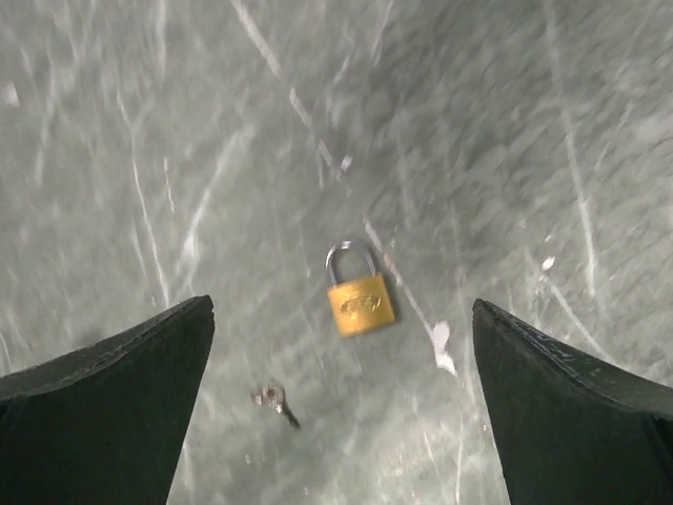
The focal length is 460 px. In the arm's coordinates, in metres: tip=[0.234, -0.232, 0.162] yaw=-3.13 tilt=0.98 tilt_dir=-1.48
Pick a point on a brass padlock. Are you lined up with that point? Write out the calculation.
Brass padlock: pixel (359, 297)
Where the gripper would land if it went straight down: (376, 302)
Gap right in the picture ≈ -0.010 m
Gap up in the picture ≈ 0.003 m
Picture right, in the arm's axes = (cos(yaw), sin(yaw)) = (cos(-3.13), sin(-3.13)) = (-1.000, -0.012)
Picture up, in the arm's axes = (-sin(yaw), cos(yaw)) = (0.012, -1.000)
Move = gap right × picture right + gap up × picture up = -0.010 × (-1.000, -0.012) + 0.003 × (0.012, -1.000) = (0.010, -0.003) m
Target = tip + move = (0.234, -0.232) + (0.010, -0.003) = (0.244, -0.235) m
Length of the move = √(0.010² + (-0.003)²) = 0.010 m
Lined up (within 0.02 m)? 0.010 < 0.02, so yes
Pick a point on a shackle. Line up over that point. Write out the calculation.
Shackle: pixel (349, 244)
Where the gripper would land if it went straight down: (376, 302)
Gap right in the picture ≈ -0.018 m
Gap up in the picture ≈ 0.037 m
Picture right, in the arm's axes = (cos(yaw), sin(yaw)) = (cos(-3.13), sin(-3.13)) = (-1.000, -0.012)
Picture up, in the arm's axes = (-sin(yaw), cos(yaw)) = (0.012, -1.000)
Move = gap right × picture right + gap up × picture up = -0.018 × (-1.000, -0.012) + 0.037 × (0.012, -1.000) = (0.018, -0.037) m
Target = tip + move = (0.234, -0.232) + (0.018, -0.037) = (0.252, -0.269) m
Length of the move = √(0.018² + (-0.037)²) = 0.041 m
Lined up before the move (within 0.02 m)? 0.041 ≥ 0.02, so no
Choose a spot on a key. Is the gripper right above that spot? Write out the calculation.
Key: pixel (269, 397)
Where the gripper would land if it went straight down: (376, 302)
Gap right in the picture ≈ -0.072 m
Gap up in the picture ≈ -0.064 m
Picture right, in the arm's axes = (cos(yaw), sin(yaw)) = (cos(-3.13), sin(-3.13)) = (-1.000, -0.012)
Picture up, in the arm's axes = (-sin(yaw), cos(yaw)) = (0.012, -1.000)
Move = gap right × picture right + gap up × picture up = -0.072 × (-1.000, -0.012) + (-0.064) × (0.012, -1.000) = (0.071, 0.065) m
Target = tip + move = (0.234, -0.232) + (0.071, 0.065) = (0.305, -0.167) m
Length of the move = √(0.071² + 0.065²) = 0.096 m
Lined up (within 0.02 m)? 0.096 ≥ 0.02, so no
